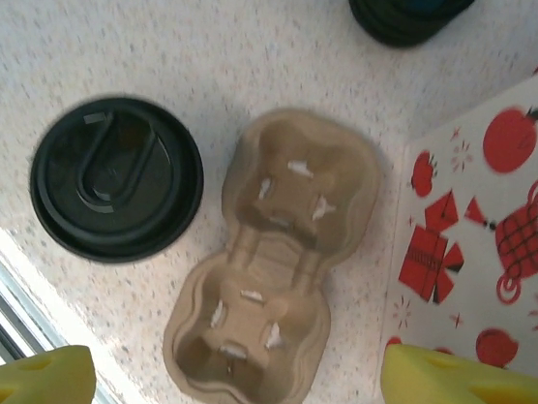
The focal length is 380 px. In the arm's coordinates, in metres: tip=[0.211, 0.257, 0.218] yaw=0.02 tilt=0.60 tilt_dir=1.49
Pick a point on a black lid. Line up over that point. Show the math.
Black lid: at (117, 170)
Where the gripper would land: (219, 303)
Offset right in the image ≈ -0.052 m
Offset up in the image ≈ 0.073 m
Image right, in the arm's axes = (cos(yaw), sin(yaw)) = (cos(0.02), sin(0.02)) = (1.000, 0.020)
Image up, in the arm's axes = (-sin(yaw), cos(yaw)) = (-0.020, 1.000)
Move = offset right × image right + offset up × image up = -0.052 × (1.000, 0.020) + 0.073 × (-0.020, 1.000) = (-0.053, 0.072) m
Goal = tip + move = (0.211, 0.257) + (-0.053, 0.072) = (0.158, 0.329) m
Distance to move = √((-0.053)² + 0.072²) = 0.089 m
Lined up before moving (within 0.02 m)? 0.089 ≥ 0.02, so no
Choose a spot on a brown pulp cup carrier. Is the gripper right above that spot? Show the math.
Brown pulp cup carrier: at (246, 335)
Where the gripper would land: (219, 303)
Offset right in the image ≈ 0.020 m
Offset up in the image ≈ -0.025 m
Image right, in the arm's axes = (cos(yaw), sin(yaw)) = (cos(0.02), sin(0.02)) = (1.000, 0.020)
Image up, in the arm's axes = (-sin(yaw), cos(yaw)) = (-0.020, 1.000)
Move = offset right × image right + offset up × image up = 0.020 × (1.000, 0.020) + (-0.025) × (-0.020, 1.000) = (0.021, -0.025) m
Goal = tip + move = (0.211, 0.257) + (0.021, -0.025) = (0.232, 0.232) m
Distance to move = √(0.021² + (-0.025)²) = 0.033 m
Lined up (within 0.02 m)? 0.033 ≥ 0.02, so no
